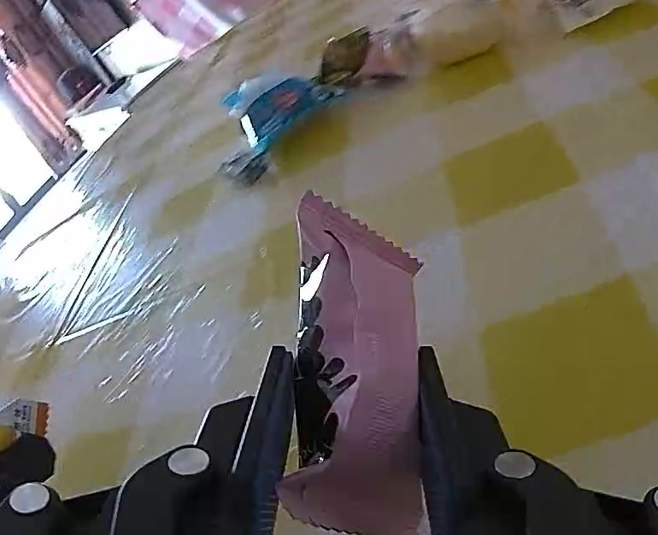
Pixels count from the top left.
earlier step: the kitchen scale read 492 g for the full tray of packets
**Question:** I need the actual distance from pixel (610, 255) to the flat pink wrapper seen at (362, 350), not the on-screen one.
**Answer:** 4.4 inches

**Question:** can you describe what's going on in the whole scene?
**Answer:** a black two-jaw gripper is holding a pink packet with a dark printed side over a checked tablecloth. further back there are a few more small wrapped items, including a blue one. bright light from the left is glaring off the shiny table covering.

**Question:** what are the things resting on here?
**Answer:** they're on a table covered with a yellow and white checked cloth that has a shiny clear layer over it.

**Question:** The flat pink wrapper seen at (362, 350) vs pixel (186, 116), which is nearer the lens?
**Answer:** The flat pink wrapper seen at (362, 350)

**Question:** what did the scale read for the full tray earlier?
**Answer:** 492 g

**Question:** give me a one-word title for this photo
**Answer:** gripper

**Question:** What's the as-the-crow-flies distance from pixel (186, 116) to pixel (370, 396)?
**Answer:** 22.0 inches

